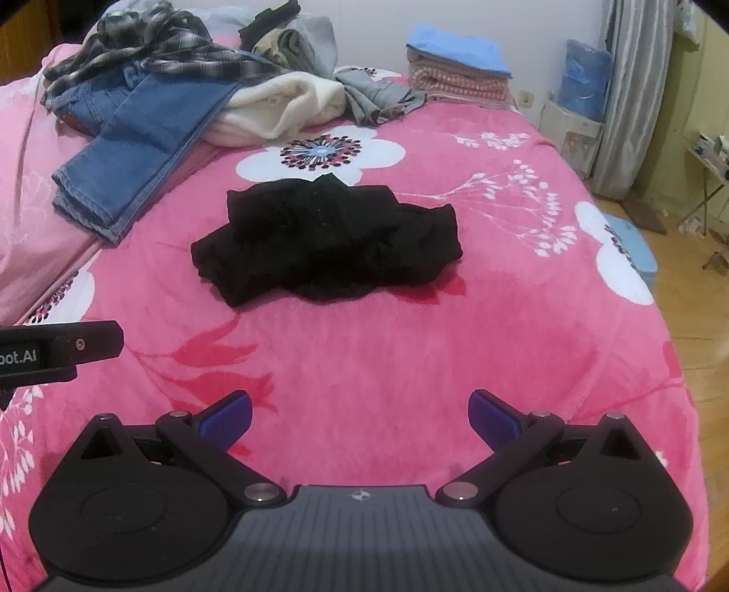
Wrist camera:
**Estimate how far the surface at (638, 288) lies from the surface at (183, 532) in the physical scene.**
around 17.0 inches

**Quick one: depth of the surface at (638, 288)?**
around 11.6 inches

**In terms of distance from the camera, by what margin does the surface at (444, 105) exceed the surface at (399, 401)?**
around 15.8 inches

